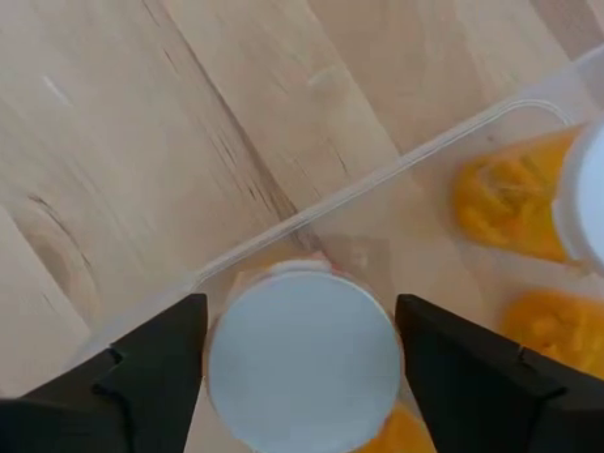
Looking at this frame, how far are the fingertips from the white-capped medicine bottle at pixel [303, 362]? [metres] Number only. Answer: 0.027
